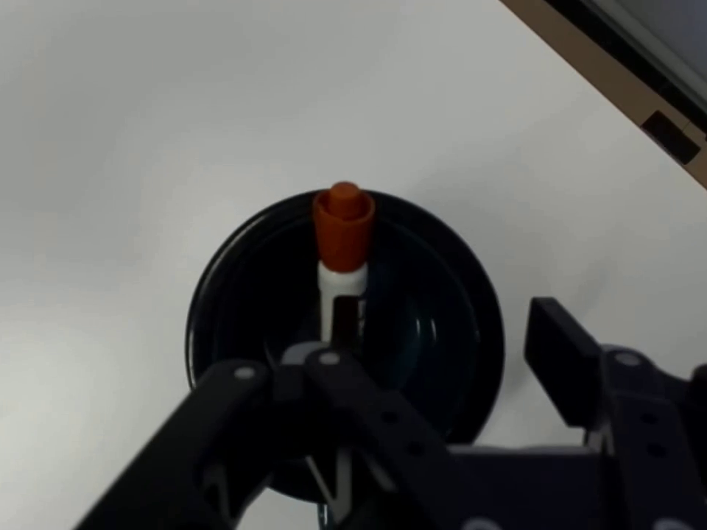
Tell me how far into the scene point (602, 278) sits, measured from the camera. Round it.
28 cm.
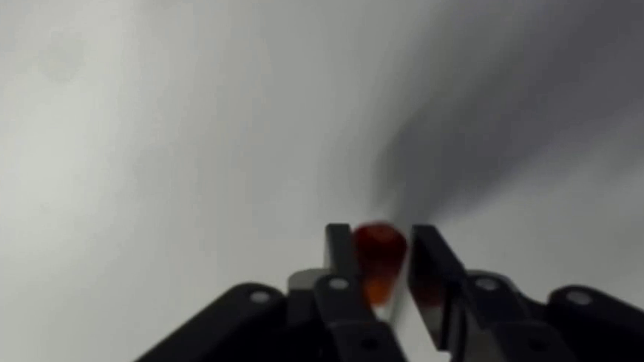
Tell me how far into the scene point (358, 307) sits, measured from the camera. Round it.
12 cm.
